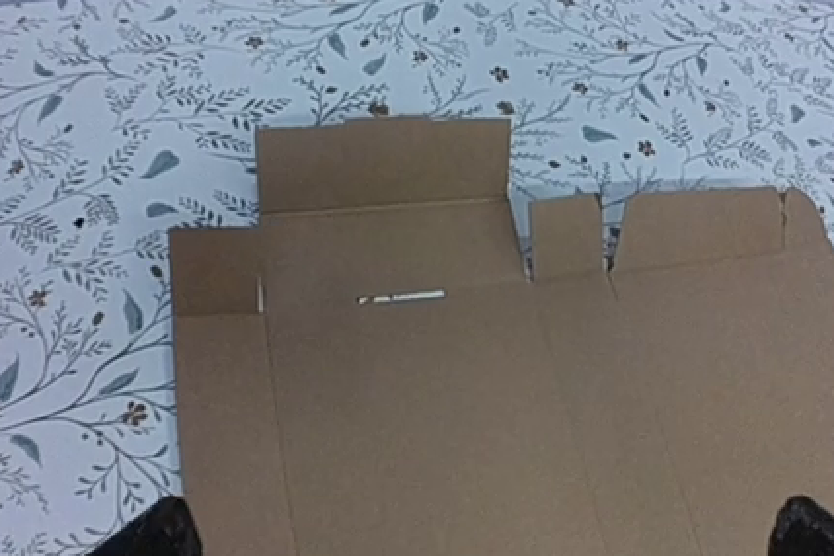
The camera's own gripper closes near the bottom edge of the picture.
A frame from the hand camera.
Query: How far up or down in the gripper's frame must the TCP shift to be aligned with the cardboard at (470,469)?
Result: down by 0.215 meters
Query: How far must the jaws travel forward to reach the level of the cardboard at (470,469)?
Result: 0.214 meters
